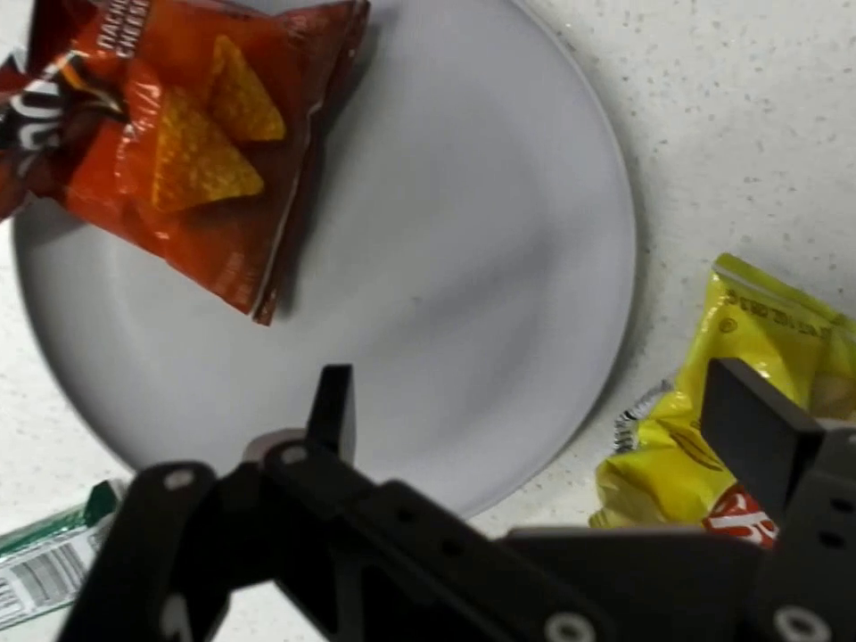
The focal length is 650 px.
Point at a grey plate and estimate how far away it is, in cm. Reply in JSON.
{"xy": [466, 279], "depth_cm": 28.9}
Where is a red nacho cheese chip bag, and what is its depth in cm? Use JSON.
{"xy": [145, 123], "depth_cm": 22.0}
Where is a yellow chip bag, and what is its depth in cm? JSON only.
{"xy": [827, 362], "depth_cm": 26.0}
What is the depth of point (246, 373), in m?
0.303
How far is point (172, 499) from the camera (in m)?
0.100
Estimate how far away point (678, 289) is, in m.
0.292
